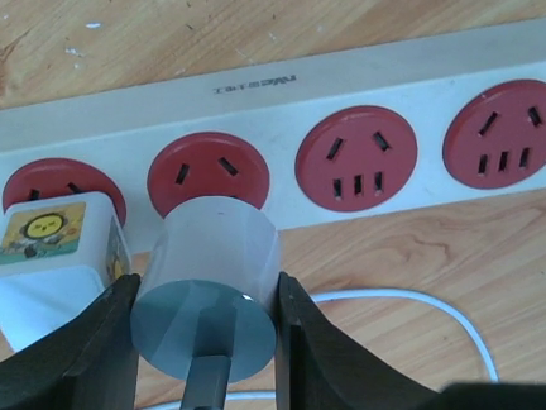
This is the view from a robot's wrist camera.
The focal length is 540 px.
How far off is the surface at (229, 332) from whoever took this picture, in inches?
Answer: 4.8 inches.
Let me know the depth of the surface at (302, 160). I need it in inches.
Answer: 6.4 inches.
What's the distance to the surface at (13, 84) from the camera position, in inches?
Answer: 6.5 inches.
the surface at (523, 156) vs the surface at (427, 382), which is further away
Answer: The surface at (427, 382).
